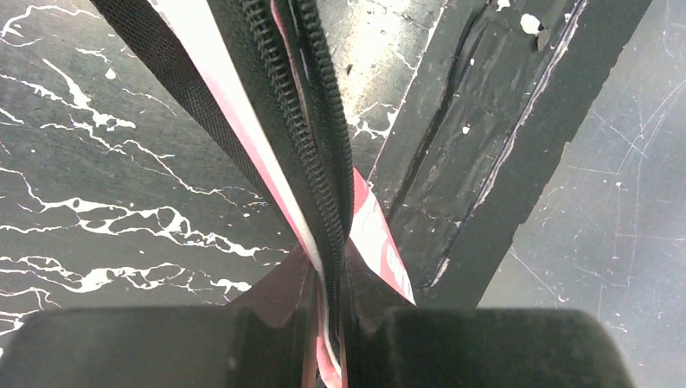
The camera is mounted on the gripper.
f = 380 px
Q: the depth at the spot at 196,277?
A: The camera is 301 millimeters from the spot at 196,277.
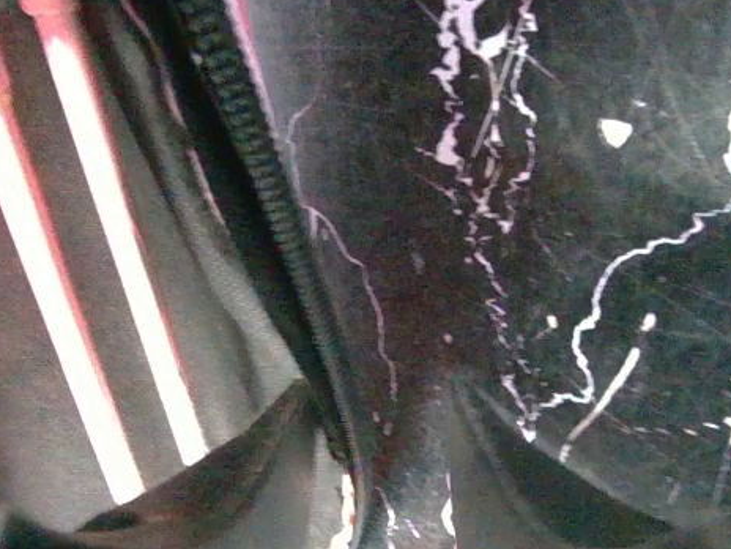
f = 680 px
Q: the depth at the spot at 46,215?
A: The camera is 163 millimeters from the spot at 46,215.
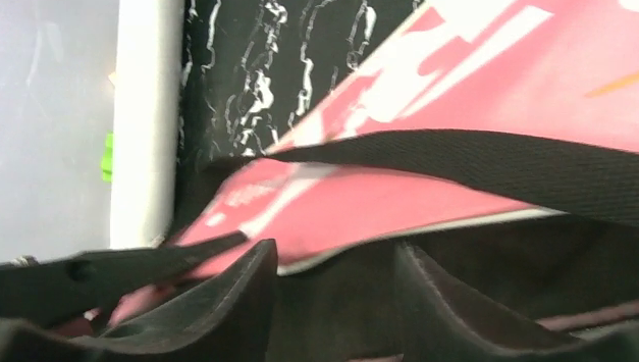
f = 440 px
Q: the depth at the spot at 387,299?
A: The camera is 278 millimeters from the spot at 387,299.
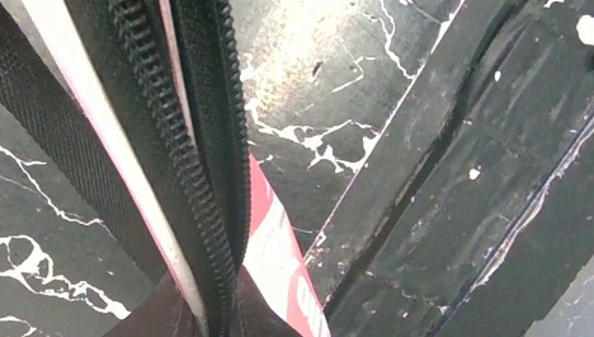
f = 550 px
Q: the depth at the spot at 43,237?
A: The camera is 265 millimeters from the spot at 43,237.
